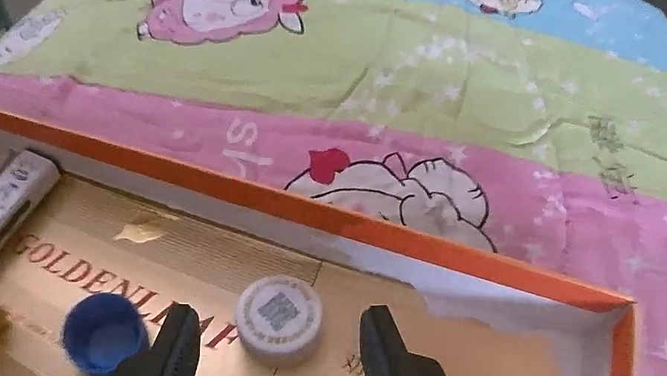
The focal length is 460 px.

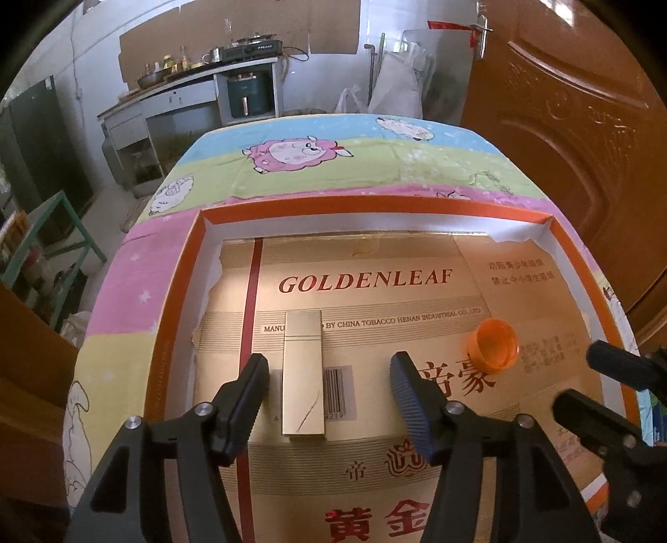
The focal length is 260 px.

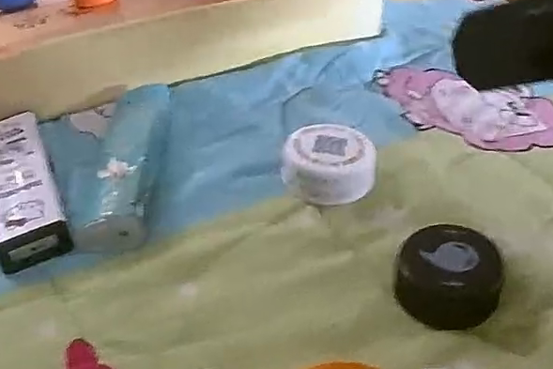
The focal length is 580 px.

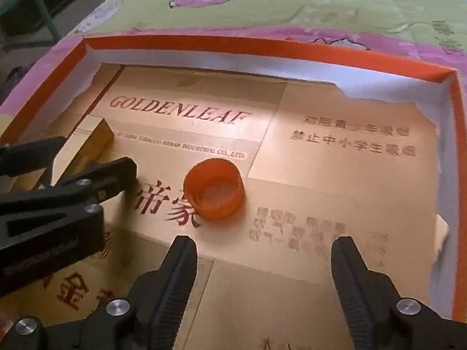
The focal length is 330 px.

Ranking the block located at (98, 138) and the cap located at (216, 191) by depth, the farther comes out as the block.
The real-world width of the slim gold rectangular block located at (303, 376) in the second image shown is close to 1.7 centimetres.
